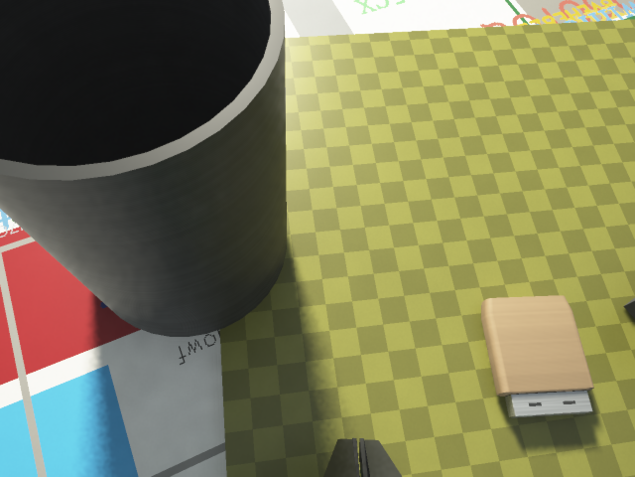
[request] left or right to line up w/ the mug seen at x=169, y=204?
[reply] left
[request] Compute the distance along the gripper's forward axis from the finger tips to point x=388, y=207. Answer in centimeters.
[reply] roughly 9.8 cm
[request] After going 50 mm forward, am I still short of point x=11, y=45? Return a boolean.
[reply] false
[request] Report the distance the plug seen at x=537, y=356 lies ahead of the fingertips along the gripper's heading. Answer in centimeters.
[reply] roughly 5.2 cm
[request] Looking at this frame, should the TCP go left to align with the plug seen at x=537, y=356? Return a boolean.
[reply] false
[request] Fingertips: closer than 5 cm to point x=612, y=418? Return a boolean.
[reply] false
